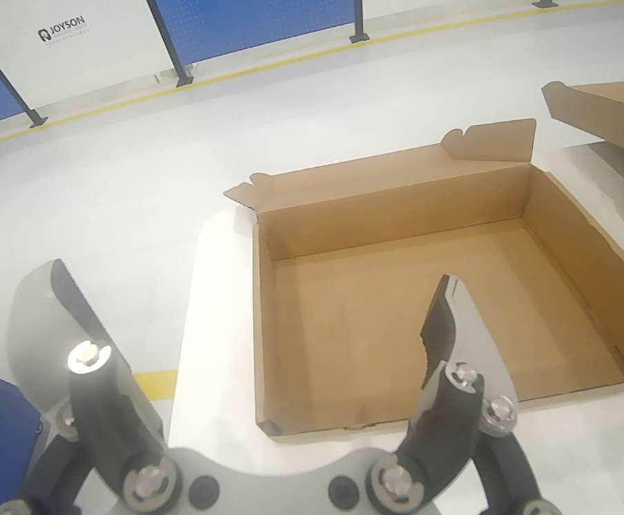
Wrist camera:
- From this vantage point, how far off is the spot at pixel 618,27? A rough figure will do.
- 232 cm
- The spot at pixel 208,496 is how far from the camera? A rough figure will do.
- 6 cm
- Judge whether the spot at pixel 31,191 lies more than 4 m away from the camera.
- no
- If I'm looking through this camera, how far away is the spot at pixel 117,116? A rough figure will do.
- 253 cm
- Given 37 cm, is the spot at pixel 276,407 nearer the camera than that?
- yes
